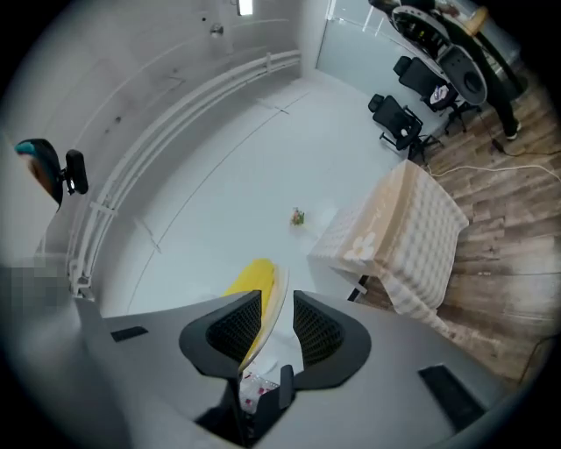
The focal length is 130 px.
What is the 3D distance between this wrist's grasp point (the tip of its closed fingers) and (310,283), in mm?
1280

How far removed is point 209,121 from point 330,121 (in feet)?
5.750

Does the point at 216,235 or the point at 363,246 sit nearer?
the point at 363,246

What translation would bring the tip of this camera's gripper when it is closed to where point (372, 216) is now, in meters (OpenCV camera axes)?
(0.459, -0.091, 0.455)

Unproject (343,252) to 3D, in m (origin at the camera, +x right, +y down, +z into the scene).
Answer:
(0.322, 0.141, 0.622)

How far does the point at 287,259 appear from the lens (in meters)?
1.245

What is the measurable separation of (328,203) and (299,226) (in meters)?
0.397

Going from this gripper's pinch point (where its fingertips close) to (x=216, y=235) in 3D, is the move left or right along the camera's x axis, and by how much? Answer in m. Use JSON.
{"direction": "left", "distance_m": 0.626}

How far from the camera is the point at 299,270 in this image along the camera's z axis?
1241 millimetres

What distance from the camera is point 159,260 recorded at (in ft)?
3.938

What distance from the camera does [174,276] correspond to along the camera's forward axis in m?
1.178

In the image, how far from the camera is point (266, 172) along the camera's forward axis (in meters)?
1.390

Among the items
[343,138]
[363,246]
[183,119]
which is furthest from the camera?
[343,138]

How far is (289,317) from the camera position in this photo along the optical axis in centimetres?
116.3

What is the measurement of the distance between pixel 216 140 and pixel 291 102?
50.52 inches

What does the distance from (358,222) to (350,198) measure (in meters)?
0.780

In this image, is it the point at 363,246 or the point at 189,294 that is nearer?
the point at 363,246

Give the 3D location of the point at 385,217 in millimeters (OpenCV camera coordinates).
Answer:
(434, -25, 458)

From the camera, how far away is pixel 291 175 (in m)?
1.371

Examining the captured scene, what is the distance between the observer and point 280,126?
1509 millimetres

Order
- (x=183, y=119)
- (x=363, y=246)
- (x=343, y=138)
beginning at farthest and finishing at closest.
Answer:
1. (x=343, y=138)
2. (x=183, y=119)
3. (x=363, y=246)

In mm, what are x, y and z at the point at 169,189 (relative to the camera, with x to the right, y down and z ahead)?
(-1367, -427, 1348)

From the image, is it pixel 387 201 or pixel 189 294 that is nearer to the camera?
pixel 387 201

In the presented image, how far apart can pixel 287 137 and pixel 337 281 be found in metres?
1.768

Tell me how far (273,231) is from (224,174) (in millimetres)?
850

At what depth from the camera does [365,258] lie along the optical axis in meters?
0.429

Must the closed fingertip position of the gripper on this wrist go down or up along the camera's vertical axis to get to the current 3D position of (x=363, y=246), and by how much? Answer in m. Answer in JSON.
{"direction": "down", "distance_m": 0.041}
